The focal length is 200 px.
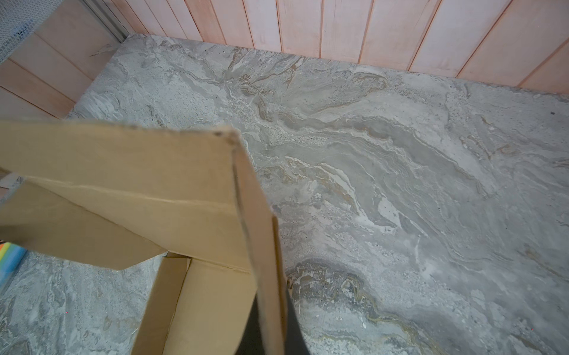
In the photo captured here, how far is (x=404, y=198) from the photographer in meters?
0.253

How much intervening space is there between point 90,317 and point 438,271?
0.459 m

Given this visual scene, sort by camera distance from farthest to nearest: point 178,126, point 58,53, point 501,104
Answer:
point 58,53
point 178,126
point 501,104

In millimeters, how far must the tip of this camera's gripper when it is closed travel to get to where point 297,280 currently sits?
172

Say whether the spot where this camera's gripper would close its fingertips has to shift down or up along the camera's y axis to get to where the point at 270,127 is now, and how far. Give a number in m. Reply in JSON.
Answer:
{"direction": "up", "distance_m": 0.124}

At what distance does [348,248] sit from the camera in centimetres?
24.6

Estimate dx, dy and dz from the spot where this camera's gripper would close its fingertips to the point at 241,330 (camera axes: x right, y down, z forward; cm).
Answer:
(-3.1, 11.3, 12.7)

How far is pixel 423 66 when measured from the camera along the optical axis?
0.306m

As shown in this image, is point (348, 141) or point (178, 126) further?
point (178, 126)

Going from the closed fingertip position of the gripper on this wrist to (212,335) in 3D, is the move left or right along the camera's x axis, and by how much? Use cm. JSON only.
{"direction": "left", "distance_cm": 6.4}

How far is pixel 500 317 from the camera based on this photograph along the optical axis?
0.198m

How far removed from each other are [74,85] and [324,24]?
630mm

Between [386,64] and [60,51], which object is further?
[60,51]

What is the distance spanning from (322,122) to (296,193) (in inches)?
4.61

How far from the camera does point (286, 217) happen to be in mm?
275

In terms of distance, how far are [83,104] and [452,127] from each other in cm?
72.0

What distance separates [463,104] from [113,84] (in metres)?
0.678

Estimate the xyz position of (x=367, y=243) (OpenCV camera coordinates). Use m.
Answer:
(0.119, 0.081, 0.244)

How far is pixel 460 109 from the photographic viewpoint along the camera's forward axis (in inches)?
10.87

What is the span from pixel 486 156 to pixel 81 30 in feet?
2.776

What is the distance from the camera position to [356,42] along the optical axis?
0.320m

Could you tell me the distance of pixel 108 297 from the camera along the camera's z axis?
29.0cm

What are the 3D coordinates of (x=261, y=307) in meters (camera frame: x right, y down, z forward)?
(-0.003, 0.043, 0.069)

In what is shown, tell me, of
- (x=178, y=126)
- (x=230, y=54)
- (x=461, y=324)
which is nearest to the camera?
(x=461, y=324)

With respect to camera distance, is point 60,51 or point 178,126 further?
point 60,51

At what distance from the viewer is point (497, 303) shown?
202 mm

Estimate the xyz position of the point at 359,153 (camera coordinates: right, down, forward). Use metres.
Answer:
(0.128, -0.027, 0.285)
